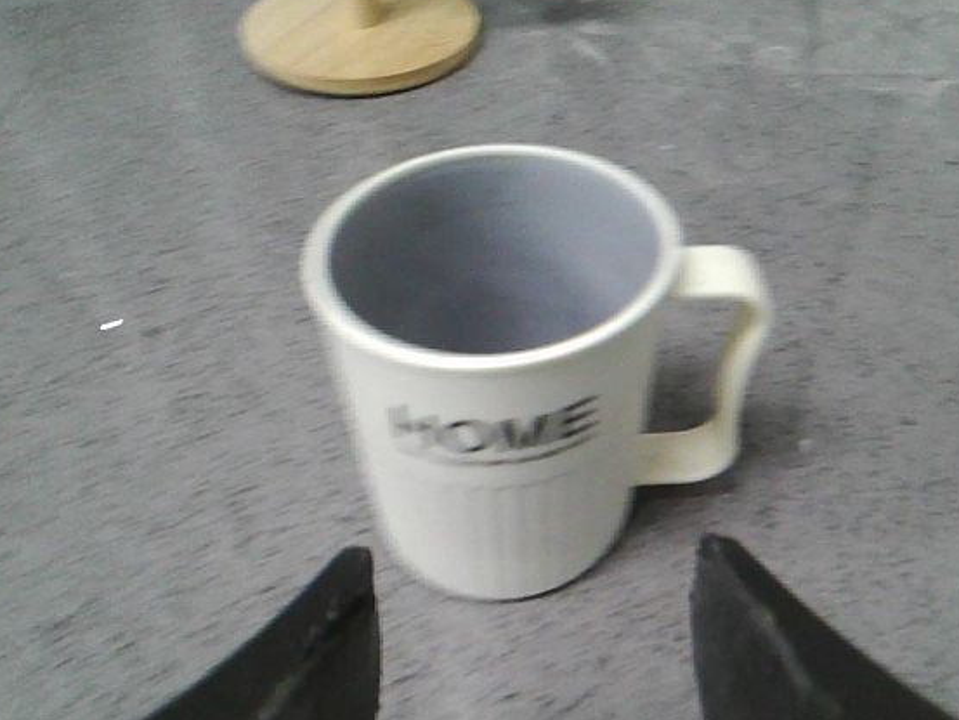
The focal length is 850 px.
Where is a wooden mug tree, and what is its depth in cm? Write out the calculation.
Position in the image: (344, 37)
Edge pixels: (240, 36), (476, 36)
Size in the image = 476 - 240 = 236 px
Real size ≈ 12.6 cm
Depth = focal length * real size / size in the image = 850 * 12.6 / 236 = 45.4 cm
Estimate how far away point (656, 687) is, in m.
0.22
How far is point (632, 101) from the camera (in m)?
0.43
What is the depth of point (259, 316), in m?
0.32
